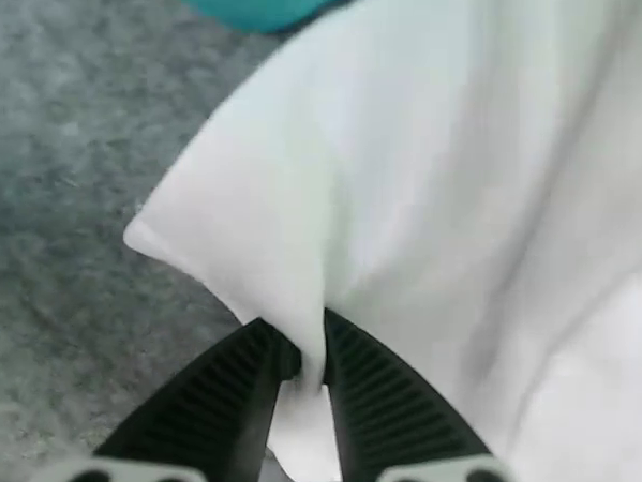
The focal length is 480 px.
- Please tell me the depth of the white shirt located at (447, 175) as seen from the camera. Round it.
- The depth is 4 inches.
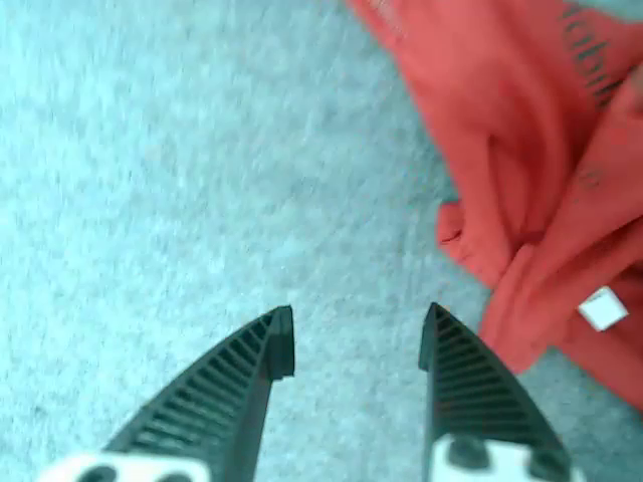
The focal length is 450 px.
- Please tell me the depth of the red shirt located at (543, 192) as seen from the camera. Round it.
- The depth is 9 inches.
